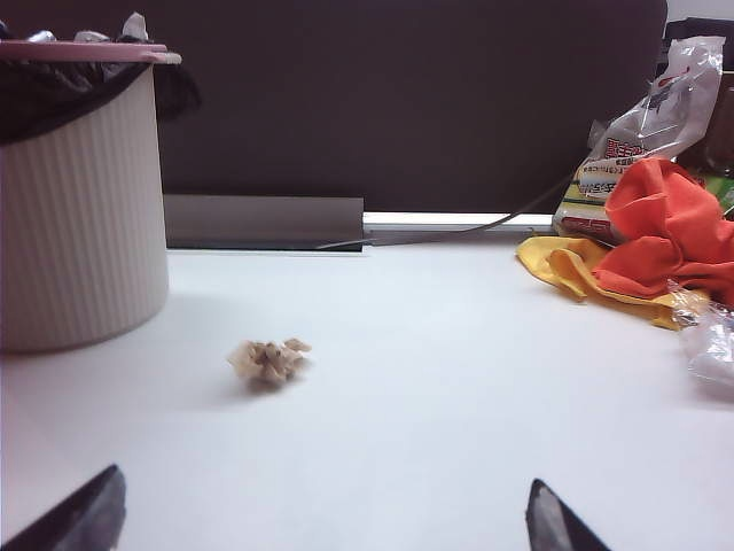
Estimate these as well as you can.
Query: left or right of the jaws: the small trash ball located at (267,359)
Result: Left.
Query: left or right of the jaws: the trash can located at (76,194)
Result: Left.
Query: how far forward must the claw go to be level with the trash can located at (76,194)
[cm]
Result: 33.0 cm.
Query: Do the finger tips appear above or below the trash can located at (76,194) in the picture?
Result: Below.
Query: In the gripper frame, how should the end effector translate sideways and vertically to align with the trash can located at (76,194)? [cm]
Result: Left 24.0 cm, down 8.6 cm.
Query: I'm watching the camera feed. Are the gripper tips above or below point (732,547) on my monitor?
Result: Above.
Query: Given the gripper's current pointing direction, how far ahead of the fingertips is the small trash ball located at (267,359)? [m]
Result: 0.261 m.
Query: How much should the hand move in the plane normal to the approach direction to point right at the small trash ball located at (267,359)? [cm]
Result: Left 8.3 cm, down 20.0 cm.
